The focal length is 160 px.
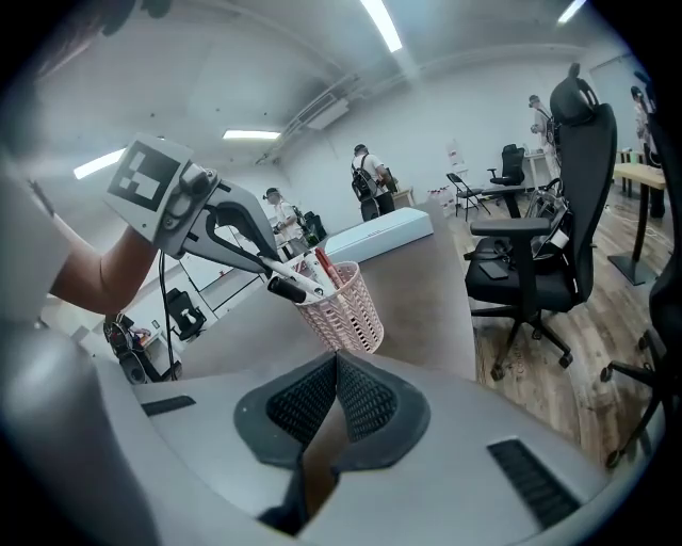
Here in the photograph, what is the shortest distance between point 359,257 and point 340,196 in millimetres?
3933

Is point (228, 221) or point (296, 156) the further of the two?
point (296, 156)

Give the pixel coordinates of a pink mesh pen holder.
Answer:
(353, 310)

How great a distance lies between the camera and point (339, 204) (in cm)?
404.4

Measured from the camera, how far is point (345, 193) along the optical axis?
3828mm

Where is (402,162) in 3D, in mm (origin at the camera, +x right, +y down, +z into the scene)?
(1302, -2231, 2864)

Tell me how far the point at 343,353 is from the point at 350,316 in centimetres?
6.2

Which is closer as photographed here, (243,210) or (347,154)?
(243,210)

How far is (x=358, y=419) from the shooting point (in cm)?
7.5

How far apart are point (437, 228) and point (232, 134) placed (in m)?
3.276

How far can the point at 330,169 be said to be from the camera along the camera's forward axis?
3.690 m

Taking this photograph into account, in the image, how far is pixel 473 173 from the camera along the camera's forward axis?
225.9cm

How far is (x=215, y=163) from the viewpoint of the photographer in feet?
8.533

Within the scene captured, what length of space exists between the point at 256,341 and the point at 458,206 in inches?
149.27

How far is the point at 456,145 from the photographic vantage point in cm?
218.5

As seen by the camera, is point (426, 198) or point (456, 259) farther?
point (426, 198)

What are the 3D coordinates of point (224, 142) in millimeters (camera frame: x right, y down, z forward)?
(-2391, -2644, 2375)

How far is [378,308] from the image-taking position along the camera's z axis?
0.254 metres
